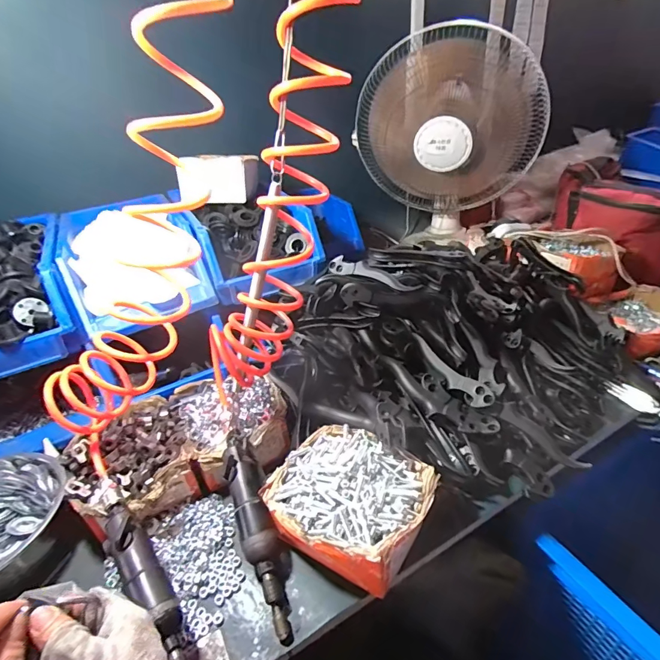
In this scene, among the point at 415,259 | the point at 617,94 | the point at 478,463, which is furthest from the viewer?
the point at 617,94

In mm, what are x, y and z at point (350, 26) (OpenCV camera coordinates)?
(50, -734, 982)

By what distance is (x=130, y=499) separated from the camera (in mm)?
497

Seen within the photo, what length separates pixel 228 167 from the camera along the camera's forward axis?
0.895 meters

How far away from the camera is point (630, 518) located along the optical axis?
0.957m

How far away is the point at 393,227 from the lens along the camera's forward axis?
1289 mm

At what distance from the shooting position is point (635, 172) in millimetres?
1251

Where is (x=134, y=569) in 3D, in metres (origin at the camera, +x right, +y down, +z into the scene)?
(-0.193, 0.237, 0.402)

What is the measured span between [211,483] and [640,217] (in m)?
0.937

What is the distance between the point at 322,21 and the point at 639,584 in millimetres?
1488

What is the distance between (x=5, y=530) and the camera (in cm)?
45.5

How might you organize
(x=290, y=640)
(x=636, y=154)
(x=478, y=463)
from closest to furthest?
(x=290, y=640), (x=478, y=463), (x=636, y=154)

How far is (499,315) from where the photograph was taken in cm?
62.9

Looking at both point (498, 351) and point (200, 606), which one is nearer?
point (200, 606)

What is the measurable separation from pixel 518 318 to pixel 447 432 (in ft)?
0.769

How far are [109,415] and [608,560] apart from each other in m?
1.138

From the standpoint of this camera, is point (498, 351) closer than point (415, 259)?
Yes

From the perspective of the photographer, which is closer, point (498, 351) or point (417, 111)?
point (498, 351)

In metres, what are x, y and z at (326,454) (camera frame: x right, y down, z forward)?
(-0.004, 0.152, 0.496)

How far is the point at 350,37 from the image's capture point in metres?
1.001

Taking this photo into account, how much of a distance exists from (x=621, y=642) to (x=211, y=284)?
0.743 metres

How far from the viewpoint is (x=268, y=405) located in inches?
23.67

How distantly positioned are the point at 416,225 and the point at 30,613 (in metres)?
1.242
